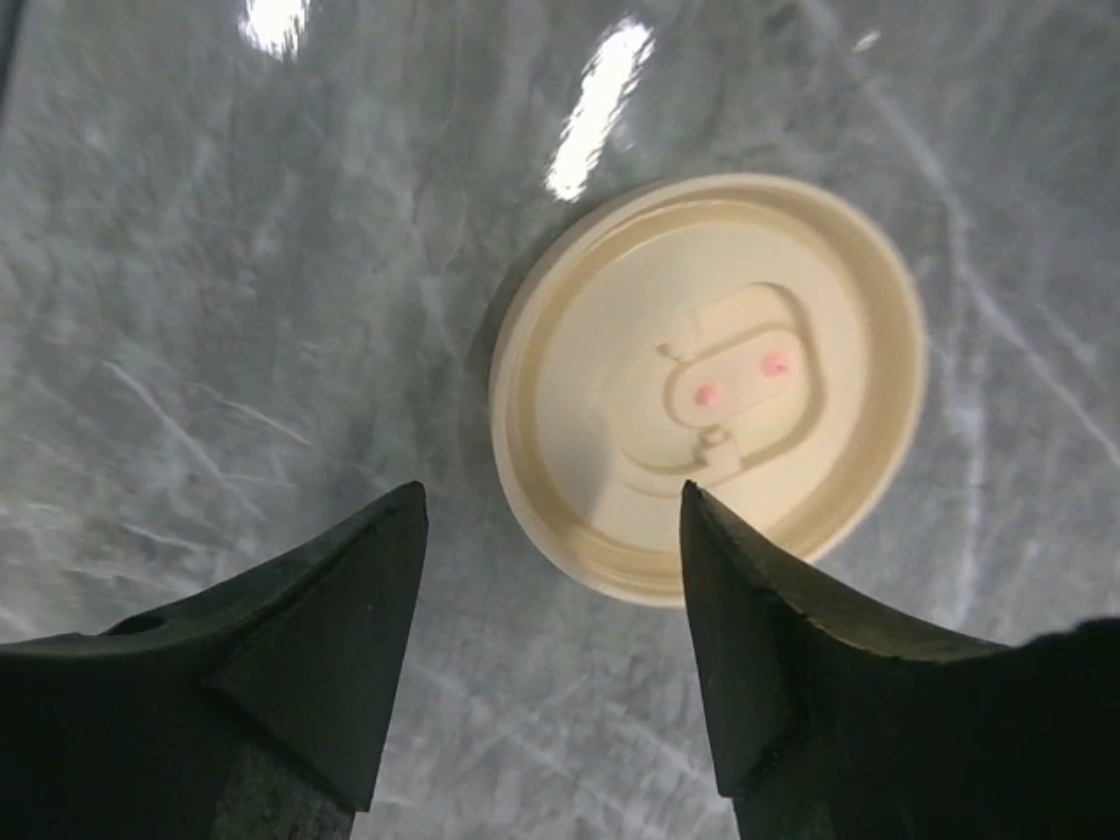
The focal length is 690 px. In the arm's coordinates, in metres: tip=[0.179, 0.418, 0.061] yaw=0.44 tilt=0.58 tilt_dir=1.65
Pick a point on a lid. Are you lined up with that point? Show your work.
Lid: at (718, 333)
Spot straight below the gripper: (528, 453)
Offset right in the picture ~ 0.053 m
Offset up in the picture ~ 0.027 m
Picture right, in the arm's axes = (cos(yaw), sin(yaw)) = (cos(0.44), sin(0.44)) = (0.905, 0.426)
Picture up, in the arm's axes = (-sin(yaw), cos(yaw)) = (-0.426, 0.905)
Move = offset right * picture right + offset up * picture up = 0.053 * (0.905, 0.426) + 0.027 * (-0.426, 0.905) = (0.036, 0.047) m
Goal = tip + move = (0.179, 0.418) + (0.036, 0.047) = (0.215, 0.465) m
Distance to move = sqrt(0.036**2 + 0.047**2) = 0.059 m
Lined up (within 0.02 m)? 0.059 >= 0.02, so no
